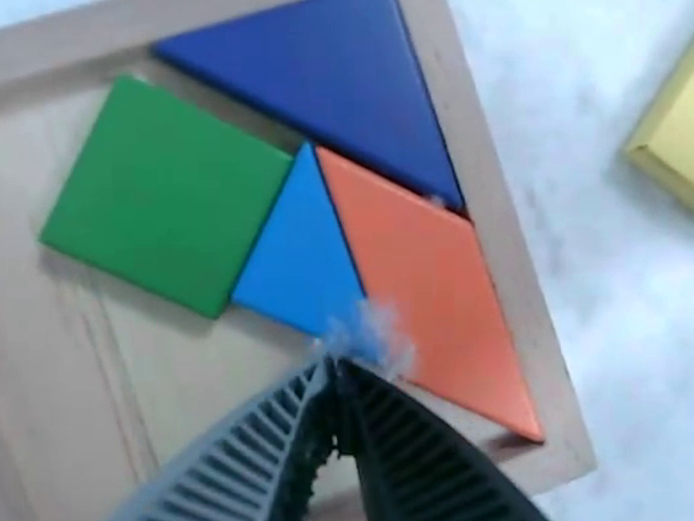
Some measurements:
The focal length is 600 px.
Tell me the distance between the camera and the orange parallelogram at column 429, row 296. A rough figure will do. 4 inches
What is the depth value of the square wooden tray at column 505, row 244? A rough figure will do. 5 inches
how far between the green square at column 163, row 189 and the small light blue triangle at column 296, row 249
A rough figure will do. 1 inch
